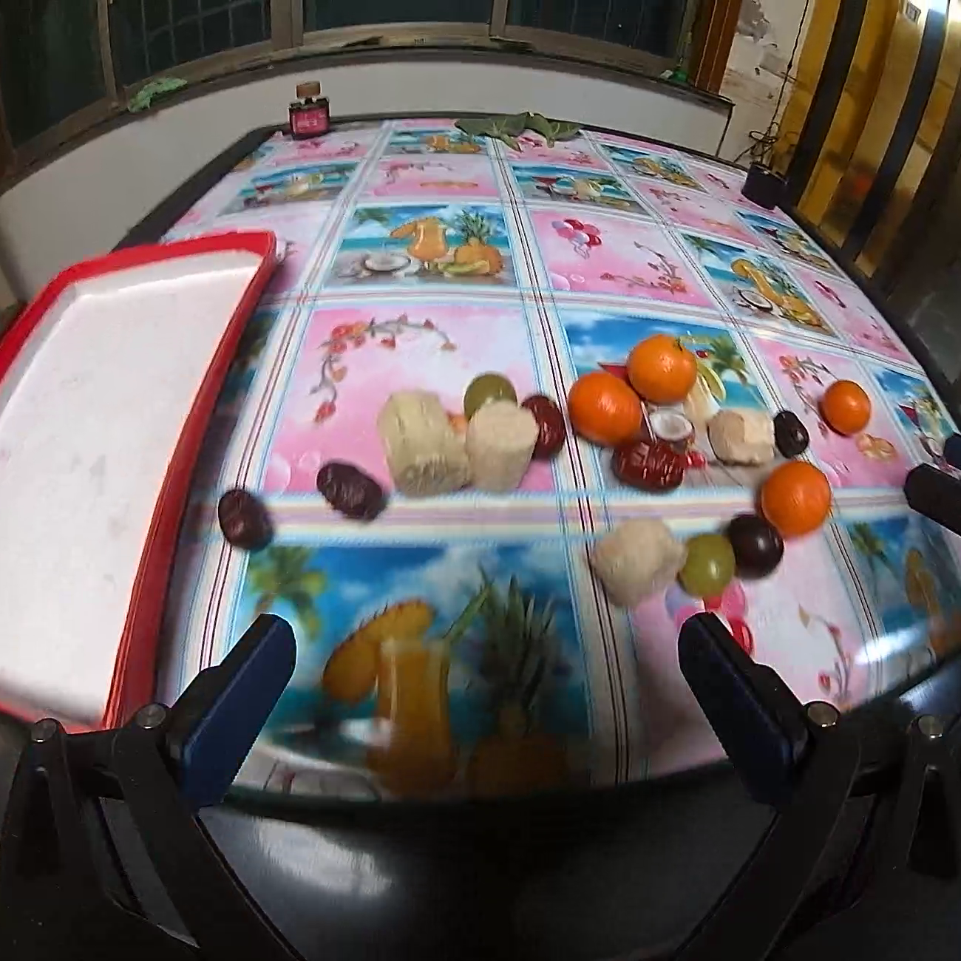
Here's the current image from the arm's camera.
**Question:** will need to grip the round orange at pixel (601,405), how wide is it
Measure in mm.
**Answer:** 34

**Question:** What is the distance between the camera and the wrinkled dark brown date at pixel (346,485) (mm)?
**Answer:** 163

